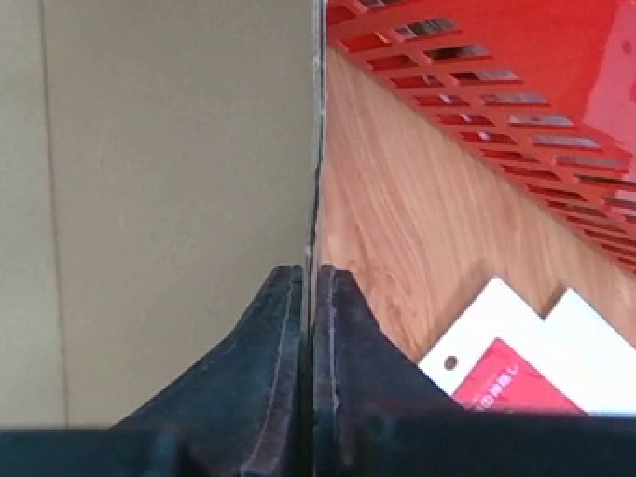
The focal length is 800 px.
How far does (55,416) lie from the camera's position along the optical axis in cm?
32.1

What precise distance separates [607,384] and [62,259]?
0.296 metres

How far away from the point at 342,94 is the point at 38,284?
157 millimetres

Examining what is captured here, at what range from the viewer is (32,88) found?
30.7 centimetres

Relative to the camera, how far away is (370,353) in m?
0.102

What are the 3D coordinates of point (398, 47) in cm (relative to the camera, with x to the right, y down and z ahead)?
(3.1, -7.4, 30.4)

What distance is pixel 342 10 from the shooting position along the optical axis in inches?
11.97

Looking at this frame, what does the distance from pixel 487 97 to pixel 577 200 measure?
8.6 cm

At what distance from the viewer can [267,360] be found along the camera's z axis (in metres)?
0.099

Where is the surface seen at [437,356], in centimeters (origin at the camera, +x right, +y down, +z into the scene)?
(5.7, 5.6, 39.0)

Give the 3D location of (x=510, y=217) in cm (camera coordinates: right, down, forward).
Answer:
(9.9, -1.2, 41.5)

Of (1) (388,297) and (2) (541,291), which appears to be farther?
(2) (541,291)

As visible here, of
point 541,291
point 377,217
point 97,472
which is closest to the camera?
point 97,472

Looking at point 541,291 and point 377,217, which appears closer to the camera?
point 377,217

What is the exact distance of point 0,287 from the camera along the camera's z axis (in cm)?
30.8

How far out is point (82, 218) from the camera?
0.296 metres

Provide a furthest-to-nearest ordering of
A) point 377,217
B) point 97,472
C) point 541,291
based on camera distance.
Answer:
point 541,291, point 377,217, point 97,472

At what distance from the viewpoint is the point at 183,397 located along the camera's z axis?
0.287 feet

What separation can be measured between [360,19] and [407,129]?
3.67 inches

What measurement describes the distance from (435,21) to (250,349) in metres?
0.189

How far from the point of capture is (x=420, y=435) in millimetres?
35
